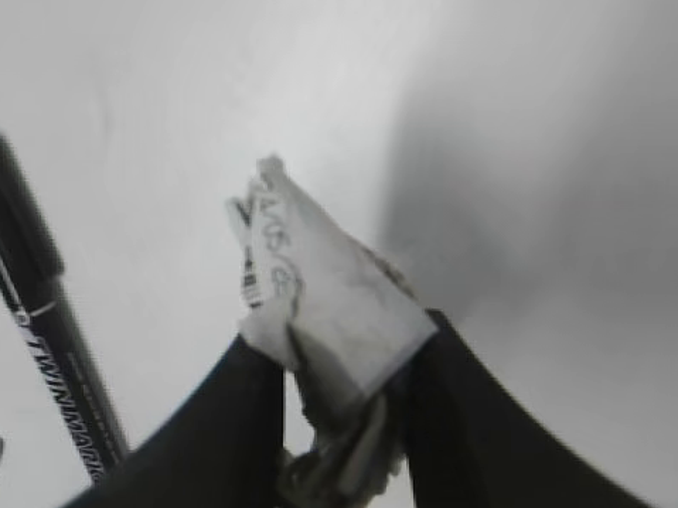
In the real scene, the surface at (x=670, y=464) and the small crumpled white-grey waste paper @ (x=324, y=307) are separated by 4 in, point to point.
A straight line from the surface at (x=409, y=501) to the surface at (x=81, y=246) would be 4 in long.
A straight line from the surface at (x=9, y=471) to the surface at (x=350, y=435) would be 6 in long.
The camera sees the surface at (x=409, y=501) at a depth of 7 in.
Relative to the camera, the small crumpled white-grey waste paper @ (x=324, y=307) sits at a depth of 4 in.
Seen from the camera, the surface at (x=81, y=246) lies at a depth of 7 in.
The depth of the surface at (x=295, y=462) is 4 in.
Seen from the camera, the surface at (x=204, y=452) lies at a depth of 3 in.
